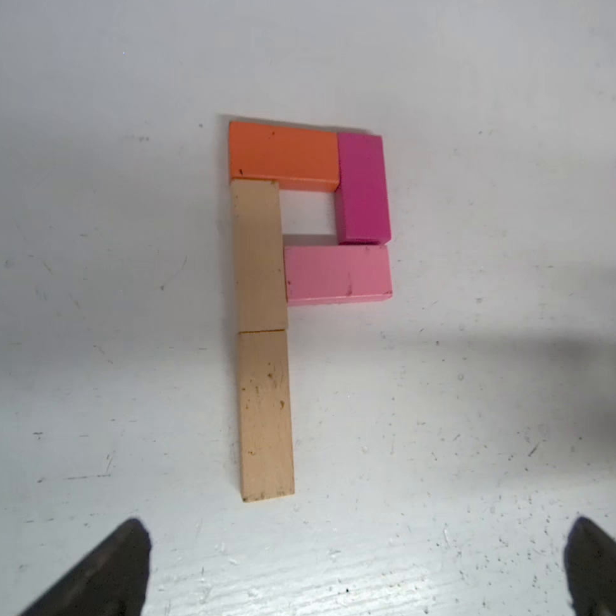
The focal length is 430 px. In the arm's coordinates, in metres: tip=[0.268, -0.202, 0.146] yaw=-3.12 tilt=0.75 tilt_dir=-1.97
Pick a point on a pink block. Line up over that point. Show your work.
Pink block: at (336, 274)
Going straight down, the gripper lands at: (263, 459)
Error right in the picture ≈ 0.035 m
Error up in the picture ≈ 0.087 m
Picture right, in the arm's axes = (cos(yaw), sin(yaw)) = (cos(-3.12), sin(-3.12)) = (-1.000, -0.022)
Picture up, in the arm's axes = (-sin(yaw), cos(yaw)) = (0.022, -1.000)
Move = error right * picture right + error up * picture up = 0.035 * (-1.000, -0.022) + 0.087 * (0.022, -1.000) = (-0.033, -0.088) m
New position = tip + move = (0.268, -0.202) + (-0.033, -0.088) = (0.235, -0.290) m
Distance to move = sqrt((-0.033)^2 + (-0.088)^2) = 0.094 m
Lined up before moving (within 0.02 m)? 0.094 >= 0.02, so no
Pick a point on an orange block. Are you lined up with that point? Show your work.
Orange block: at (283, 152)
Going straight down, the gripper lands at: (263, 459)
Error right in the picture ≈ 0.004 m
Error up in the picture ≈ 0.149 m
Picture right, in the arm's axes = (cos(yaw), sin(yaw)) = (cos(-3.12), sin(-3.12)) = (-1.000, -0.022)
Picture up, in the arm's axes = (-sin(yaw), cos(yaw)) = (0.022, -1.000)
Move = error right * picture right + error up * picture up = 0.004 * (-1.000, -0.022) + 0.149 * (0.022, -1.000) = (-0.001, -0.149) m
New position = tip + move = (0.268, -0.202) + (-0.001, -0.149) = (0.267, -0.351) m
Distance to move = sqrt((-0.001)^2 + (-0.149)^2) = 0.149 m
Lined up (within 0.02 m)? 0.149 >= 0.02, so no
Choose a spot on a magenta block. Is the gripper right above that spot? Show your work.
Magenta block: at (363, 188)
Going straight down, the gripper lands at: (263, 459)
Error right in the picture ≈ 0.050 m
Error up in the picture ≈ 0.136 m
Picture right, in the arm's axes = (cos(yaw), sin(yaw)) = (cos(-3.12), sin(-3.12)) = (-1.000, -0.022)
Picture up, in the arm's axes = (-sin(yaw), cos(yaw)) = (0.022, -1.000)
Move = error right * picture right + error up * picture up = 0.050 * (-1.000, -0.022) + 0.136 * (0.022, -1.000) = (-0.047, -0.137) m
New position = tip + move = (0.268, -0.202) + (-0.047, -0.137) = (0.221, -0.339) m
Distance to move = sqrt((-0.047)^2 + (-0.137)^2) = 0.145 m
Lined up (within 0.02 m)? 0.145 >= 0.02, so no
